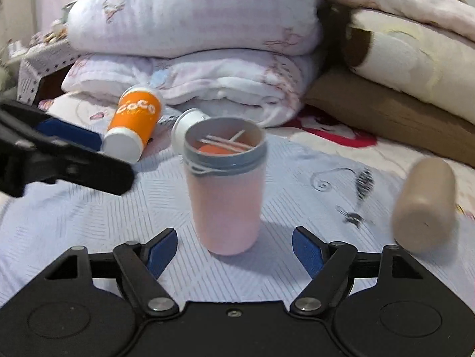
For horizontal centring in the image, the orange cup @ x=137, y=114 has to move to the right.
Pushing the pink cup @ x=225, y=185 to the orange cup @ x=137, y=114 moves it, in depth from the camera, farther
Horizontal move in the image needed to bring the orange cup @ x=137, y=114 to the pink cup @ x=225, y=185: right.
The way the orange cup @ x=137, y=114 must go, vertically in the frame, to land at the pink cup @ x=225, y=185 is down.
